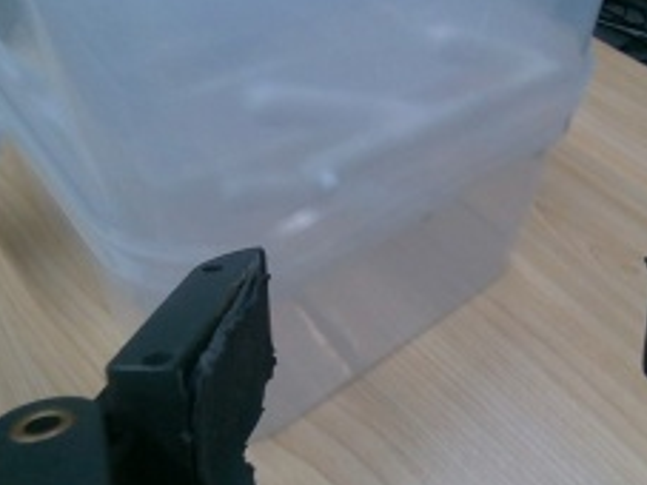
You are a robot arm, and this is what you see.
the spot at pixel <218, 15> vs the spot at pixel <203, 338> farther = the spot at pixel <218, 15>
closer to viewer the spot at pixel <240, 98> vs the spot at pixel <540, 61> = the spot at pixel <240, 98>
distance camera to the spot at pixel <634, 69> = 42.1 cm
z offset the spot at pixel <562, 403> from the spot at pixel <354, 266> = 4.2 cm
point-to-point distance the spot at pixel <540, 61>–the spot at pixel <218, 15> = 11.5 cm
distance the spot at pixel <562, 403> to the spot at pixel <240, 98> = 18.7 cm
